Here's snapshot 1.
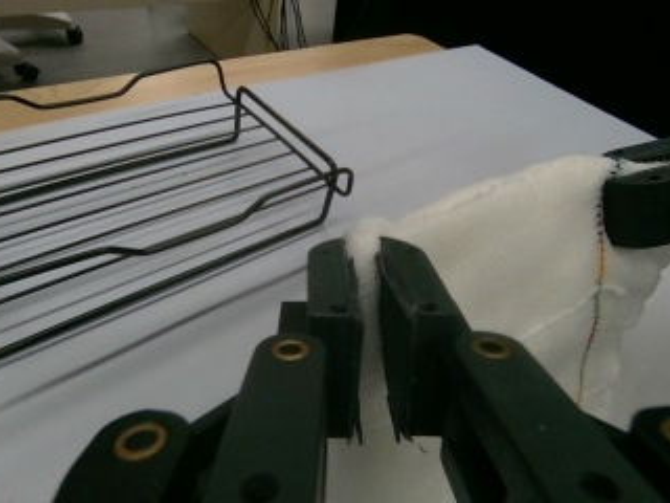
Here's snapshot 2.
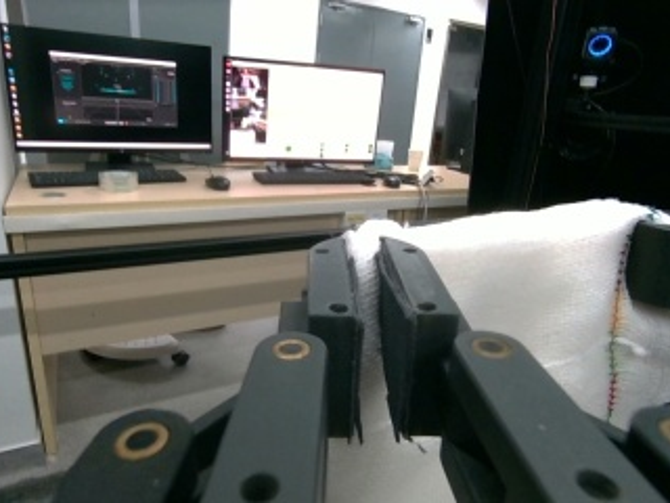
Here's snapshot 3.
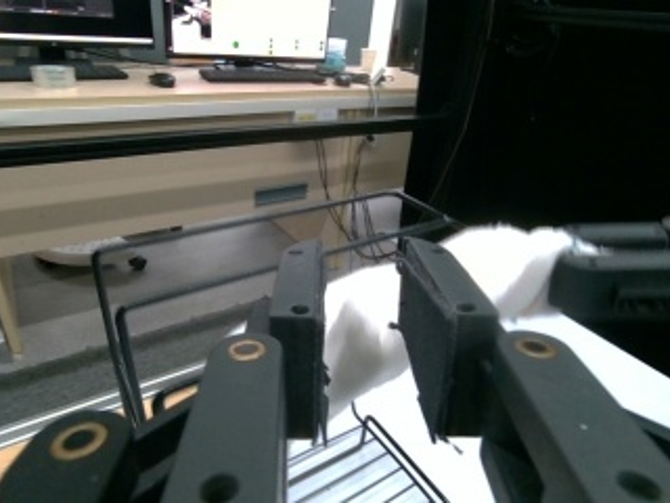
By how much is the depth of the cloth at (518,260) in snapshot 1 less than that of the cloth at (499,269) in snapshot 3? 68 mm
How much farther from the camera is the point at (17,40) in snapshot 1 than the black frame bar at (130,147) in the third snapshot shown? 698 mm
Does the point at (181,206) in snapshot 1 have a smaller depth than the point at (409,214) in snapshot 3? yes
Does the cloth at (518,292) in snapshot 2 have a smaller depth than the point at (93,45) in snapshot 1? yes
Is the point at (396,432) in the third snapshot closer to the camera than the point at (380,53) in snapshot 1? yes
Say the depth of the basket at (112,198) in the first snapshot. 275 mm
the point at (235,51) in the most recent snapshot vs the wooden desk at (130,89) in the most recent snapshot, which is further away the point at (235,51) in the most recent snapshot
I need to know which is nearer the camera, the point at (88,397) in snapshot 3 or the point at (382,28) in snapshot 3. the point at (88,397) in snapshot 3
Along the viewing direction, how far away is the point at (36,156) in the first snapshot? 292 mm
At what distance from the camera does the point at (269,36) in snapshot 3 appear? 1654 mm
